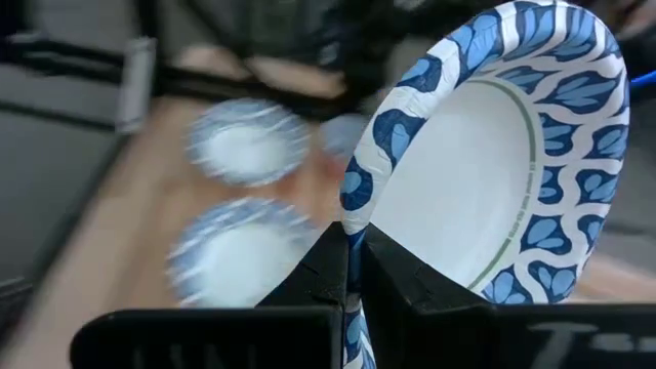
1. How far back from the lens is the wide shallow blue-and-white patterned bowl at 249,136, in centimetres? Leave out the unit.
60.6
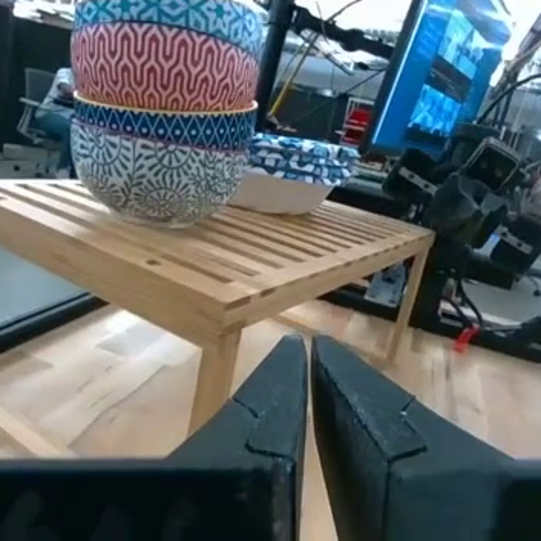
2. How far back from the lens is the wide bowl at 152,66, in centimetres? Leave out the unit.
26.7
